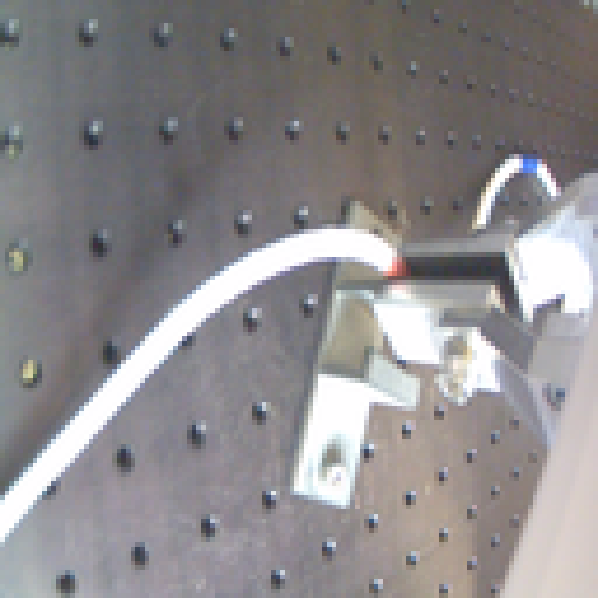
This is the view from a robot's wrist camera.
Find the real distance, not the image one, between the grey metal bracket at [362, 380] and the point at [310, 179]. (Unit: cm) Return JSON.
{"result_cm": 6.0}
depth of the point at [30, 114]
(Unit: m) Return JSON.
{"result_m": 0.126}
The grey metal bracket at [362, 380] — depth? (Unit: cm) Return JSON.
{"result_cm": 16.4}
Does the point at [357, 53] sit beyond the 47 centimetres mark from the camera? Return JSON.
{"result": false}
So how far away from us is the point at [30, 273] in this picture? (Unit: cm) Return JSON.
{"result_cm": 12.7}
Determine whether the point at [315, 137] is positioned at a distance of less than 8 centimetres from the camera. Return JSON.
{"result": false}
